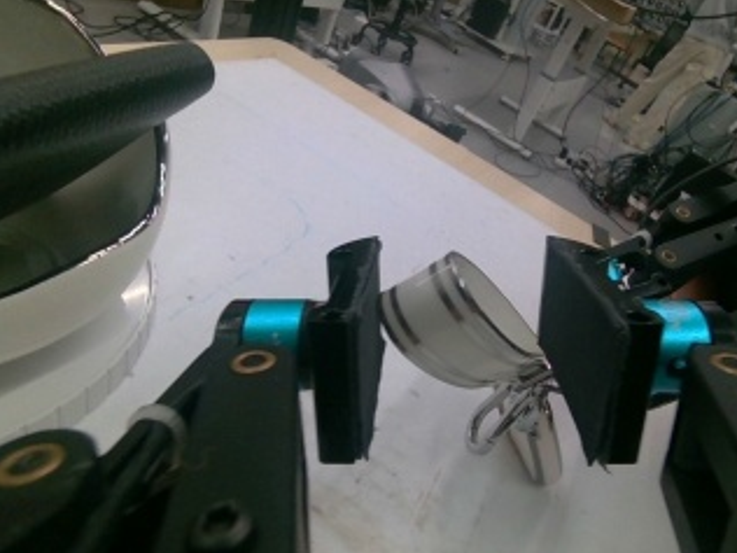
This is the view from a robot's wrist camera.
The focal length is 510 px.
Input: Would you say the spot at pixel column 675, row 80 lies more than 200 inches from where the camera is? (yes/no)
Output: No.
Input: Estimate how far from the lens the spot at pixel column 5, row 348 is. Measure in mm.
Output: 149 millimeters.
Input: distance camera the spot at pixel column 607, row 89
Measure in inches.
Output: 160.2 inches.
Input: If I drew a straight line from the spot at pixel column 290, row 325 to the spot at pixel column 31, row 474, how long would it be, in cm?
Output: 3.8 centimeters.
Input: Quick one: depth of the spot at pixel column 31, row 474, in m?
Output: 0.055 meters.
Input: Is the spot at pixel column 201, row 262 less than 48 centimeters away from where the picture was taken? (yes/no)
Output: Yes.
